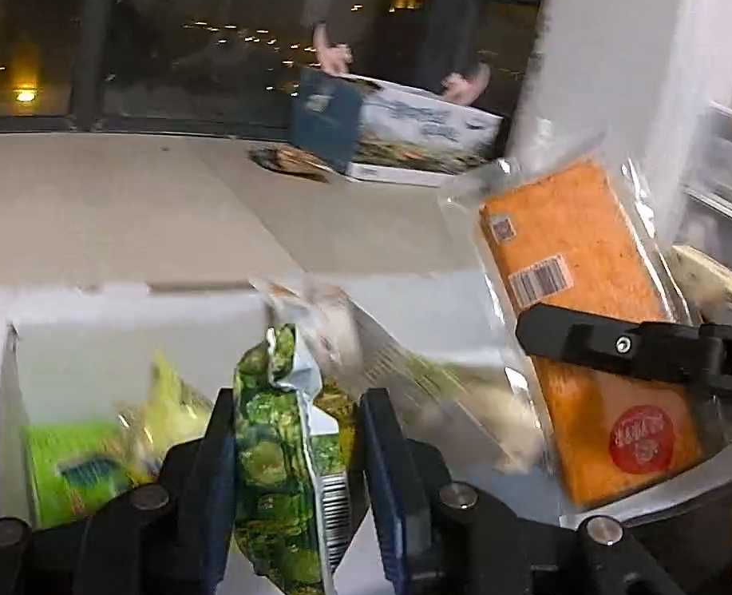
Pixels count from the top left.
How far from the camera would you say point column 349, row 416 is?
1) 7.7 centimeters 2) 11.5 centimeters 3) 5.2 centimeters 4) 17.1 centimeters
2)
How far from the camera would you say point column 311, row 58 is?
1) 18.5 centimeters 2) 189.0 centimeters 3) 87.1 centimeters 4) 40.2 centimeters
3)
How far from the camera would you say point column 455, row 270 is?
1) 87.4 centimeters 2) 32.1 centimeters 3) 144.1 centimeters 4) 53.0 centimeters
4)
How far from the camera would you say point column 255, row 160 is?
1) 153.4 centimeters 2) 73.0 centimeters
2)
